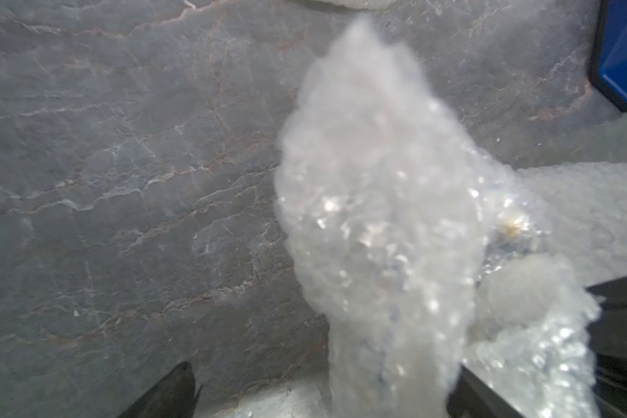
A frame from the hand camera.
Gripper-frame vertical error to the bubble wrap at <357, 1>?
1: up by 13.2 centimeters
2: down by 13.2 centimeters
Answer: 1
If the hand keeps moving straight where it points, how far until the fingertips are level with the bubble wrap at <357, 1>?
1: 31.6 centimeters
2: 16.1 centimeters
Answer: 2
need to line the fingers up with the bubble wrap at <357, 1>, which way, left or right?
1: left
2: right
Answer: 2
